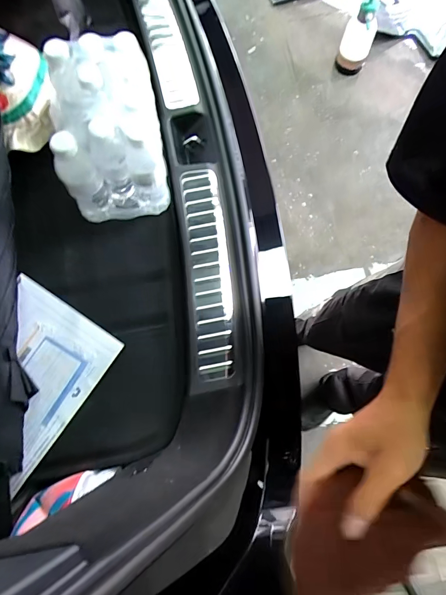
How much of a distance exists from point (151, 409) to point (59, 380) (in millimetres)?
160

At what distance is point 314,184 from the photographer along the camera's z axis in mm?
1587

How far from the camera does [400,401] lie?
0.308m

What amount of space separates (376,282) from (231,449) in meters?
0.380

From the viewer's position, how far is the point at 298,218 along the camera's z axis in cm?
152.9

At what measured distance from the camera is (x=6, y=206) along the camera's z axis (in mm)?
584

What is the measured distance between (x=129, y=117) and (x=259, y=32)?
1618 mm

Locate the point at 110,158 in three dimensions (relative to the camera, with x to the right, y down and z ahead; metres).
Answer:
(-0.175, -0.216, 0.547)

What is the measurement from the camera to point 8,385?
542mm

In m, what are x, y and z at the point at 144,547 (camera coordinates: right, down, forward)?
(-0.069, 0.217, 0.307)

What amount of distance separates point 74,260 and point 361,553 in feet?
1.912

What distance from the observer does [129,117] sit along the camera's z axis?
511 mm

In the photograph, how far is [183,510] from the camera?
1.196ft

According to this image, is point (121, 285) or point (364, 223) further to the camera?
point (364, 223)

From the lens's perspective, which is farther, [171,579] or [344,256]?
[344,256]

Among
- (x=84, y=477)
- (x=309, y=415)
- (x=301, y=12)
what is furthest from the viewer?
(x=301, y=12)

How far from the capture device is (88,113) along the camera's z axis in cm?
50.3

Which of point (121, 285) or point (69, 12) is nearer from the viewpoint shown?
point (121, 285)

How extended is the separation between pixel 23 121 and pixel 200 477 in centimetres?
67.3

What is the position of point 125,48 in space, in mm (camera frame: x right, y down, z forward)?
(-148, -377, 534)

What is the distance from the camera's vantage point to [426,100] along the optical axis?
0.298 meters

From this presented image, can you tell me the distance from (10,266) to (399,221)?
147.8 cm

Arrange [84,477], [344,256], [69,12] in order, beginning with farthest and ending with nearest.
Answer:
[344,256]
[69,12]
[84,477]
